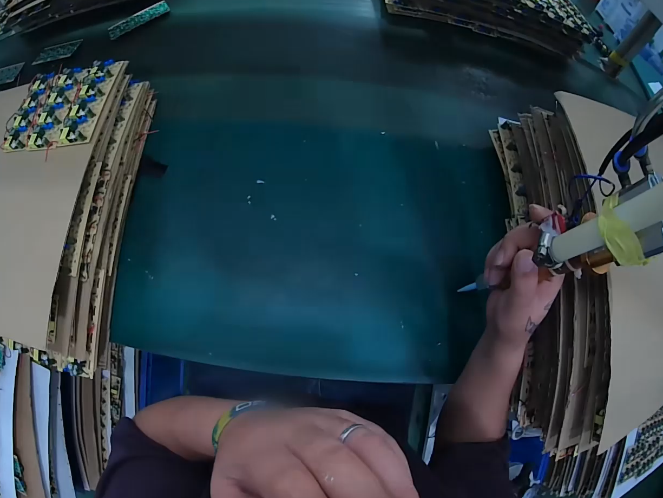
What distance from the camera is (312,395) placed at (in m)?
0.48

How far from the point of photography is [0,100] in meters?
0.57

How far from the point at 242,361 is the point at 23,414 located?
1.640ft

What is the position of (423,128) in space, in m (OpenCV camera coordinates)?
(0.147, -0.181, 0.477)

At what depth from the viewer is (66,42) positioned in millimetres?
465

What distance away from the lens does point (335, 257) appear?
0.42 meters

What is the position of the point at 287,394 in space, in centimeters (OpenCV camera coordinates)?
(-6.1, 22.3, 47.6)

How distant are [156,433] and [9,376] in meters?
0.43

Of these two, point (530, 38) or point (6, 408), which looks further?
point (530, 38)

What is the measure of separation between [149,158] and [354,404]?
485 millimetres

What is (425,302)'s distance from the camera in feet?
1.36

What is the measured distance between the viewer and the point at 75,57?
18.19 inches

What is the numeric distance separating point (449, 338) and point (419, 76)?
424 millimetres

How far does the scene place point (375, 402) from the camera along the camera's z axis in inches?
18.93

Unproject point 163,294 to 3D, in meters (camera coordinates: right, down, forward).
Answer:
(-0.215, 0.060, 0.388)

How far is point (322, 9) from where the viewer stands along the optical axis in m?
0.55

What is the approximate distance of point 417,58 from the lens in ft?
1.74

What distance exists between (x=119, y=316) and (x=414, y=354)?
1.279 ft

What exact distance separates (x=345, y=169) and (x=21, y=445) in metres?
0.80
